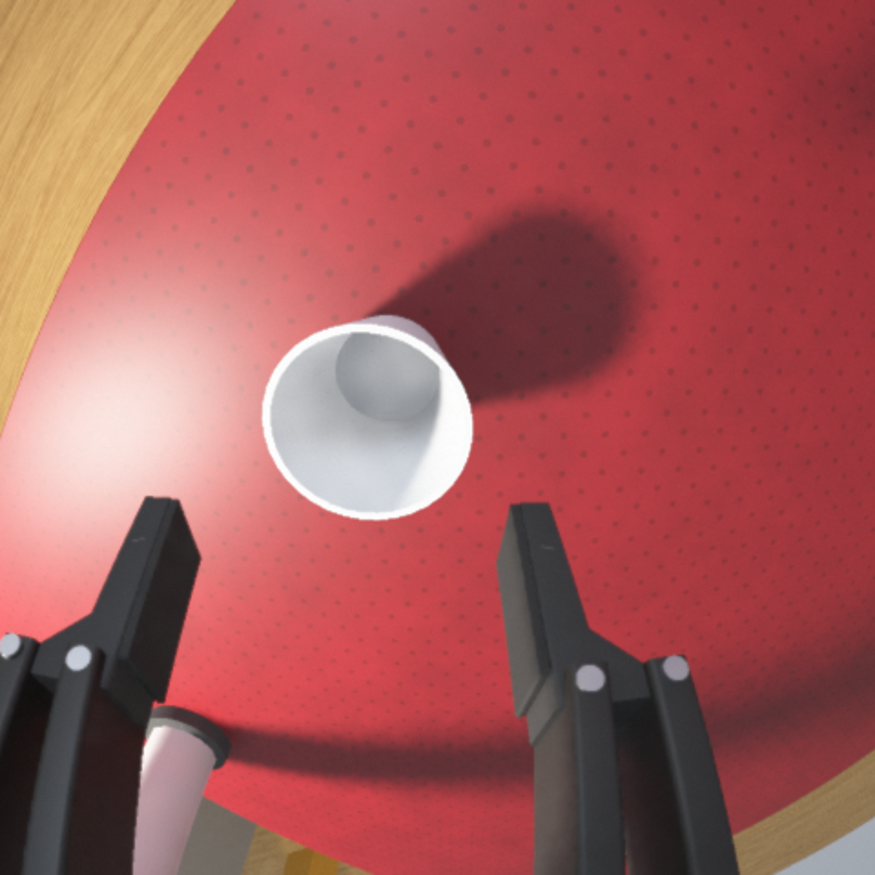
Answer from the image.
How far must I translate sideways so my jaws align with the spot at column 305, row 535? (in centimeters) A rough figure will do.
From here, 5 cm left.
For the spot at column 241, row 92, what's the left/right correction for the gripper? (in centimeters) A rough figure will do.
Something like 7 cm left.
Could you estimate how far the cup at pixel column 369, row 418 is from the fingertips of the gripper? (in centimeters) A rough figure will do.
About 20 cm straight-line.
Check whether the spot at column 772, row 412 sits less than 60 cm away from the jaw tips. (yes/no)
yes
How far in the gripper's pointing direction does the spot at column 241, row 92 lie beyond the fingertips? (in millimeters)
231 mm from the fingertips.
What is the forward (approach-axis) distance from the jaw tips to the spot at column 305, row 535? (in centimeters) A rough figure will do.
16 cm from the fingertips.
